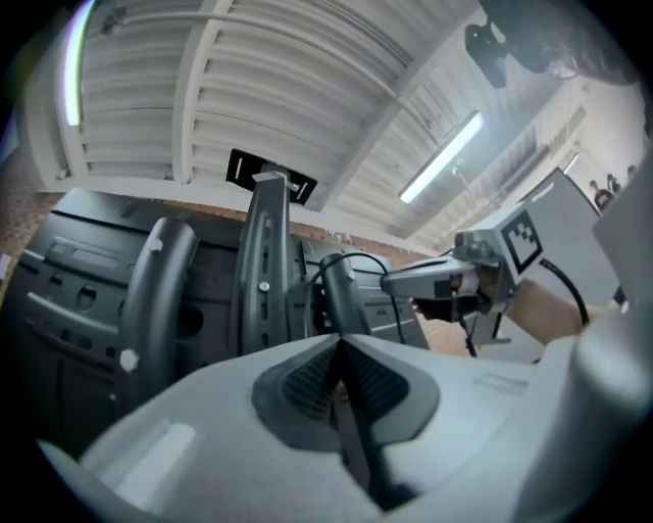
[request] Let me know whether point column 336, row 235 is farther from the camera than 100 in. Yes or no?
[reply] No
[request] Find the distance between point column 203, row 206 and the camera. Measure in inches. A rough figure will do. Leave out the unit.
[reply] 39
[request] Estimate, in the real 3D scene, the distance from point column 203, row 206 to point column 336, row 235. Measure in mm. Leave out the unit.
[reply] 1227
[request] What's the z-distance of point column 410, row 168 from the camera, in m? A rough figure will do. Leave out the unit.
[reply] 1.54
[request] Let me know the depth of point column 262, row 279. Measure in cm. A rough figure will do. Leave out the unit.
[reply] 18
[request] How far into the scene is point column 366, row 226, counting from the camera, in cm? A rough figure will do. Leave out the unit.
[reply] 225
